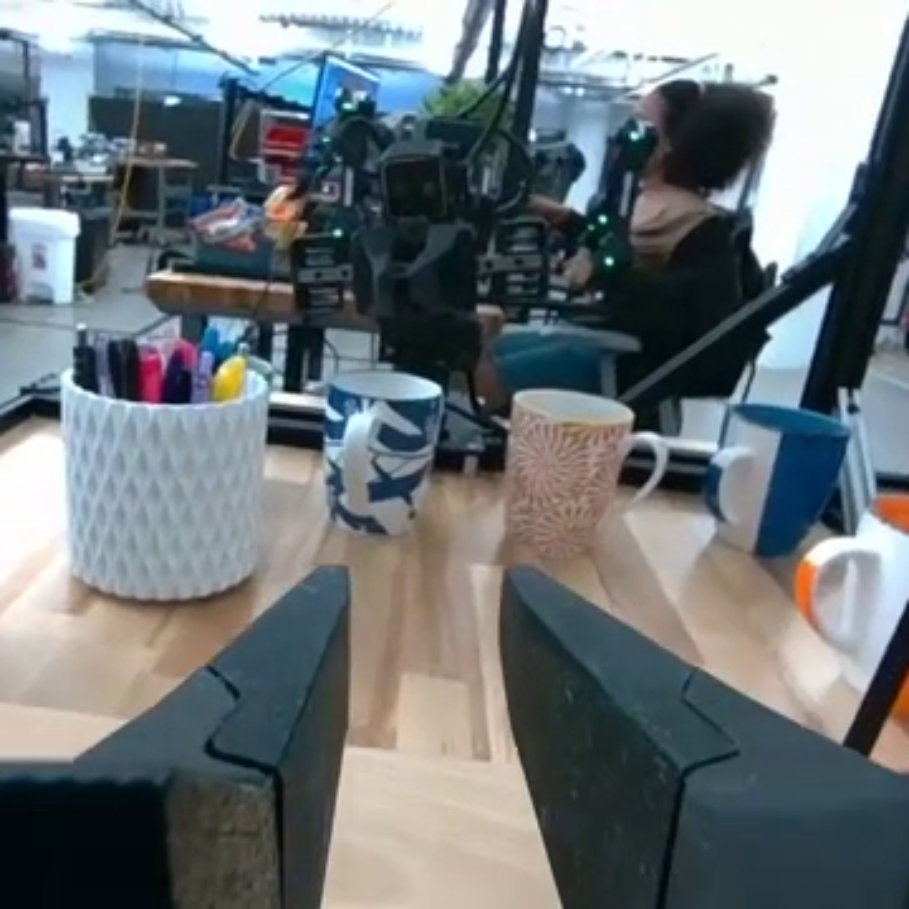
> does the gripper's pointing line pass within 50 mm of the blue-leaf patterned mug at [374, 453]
no
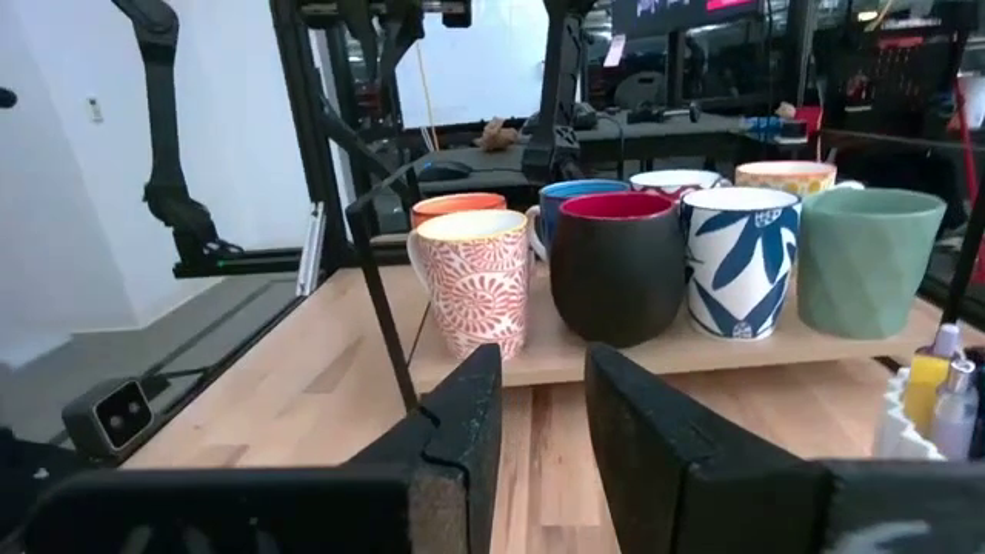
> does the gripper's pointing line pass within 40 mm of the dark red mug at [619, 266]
no
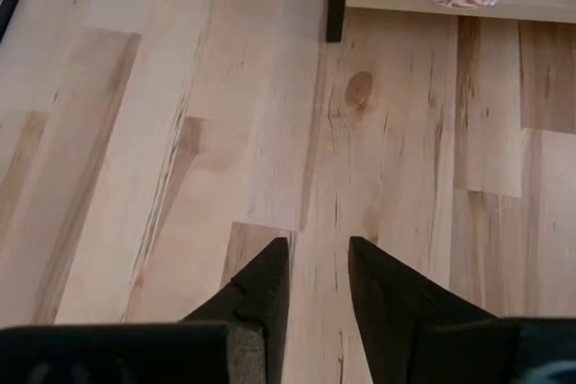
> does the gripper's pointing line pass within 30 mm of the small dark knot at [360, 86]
no
